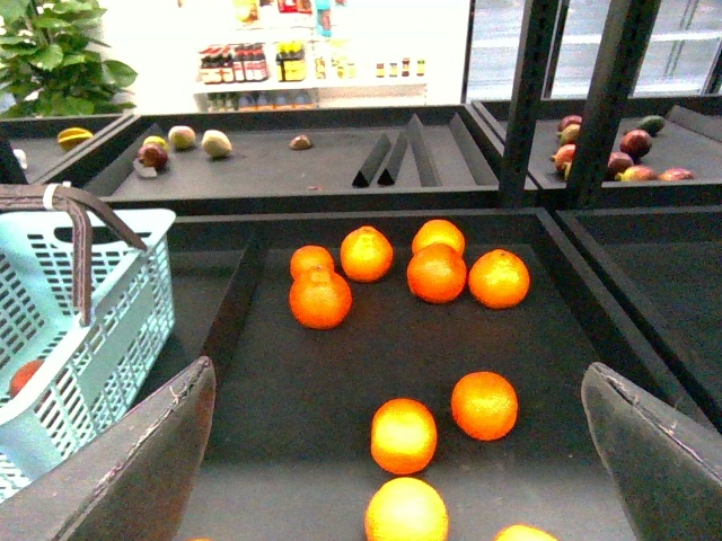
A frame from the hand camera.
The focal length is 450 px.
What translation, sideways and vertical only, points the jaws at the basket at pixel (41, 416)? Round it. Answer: 27 cm to the left, then 22 cm down.
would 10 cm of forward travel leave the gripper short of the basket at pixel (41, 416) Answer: Yes.
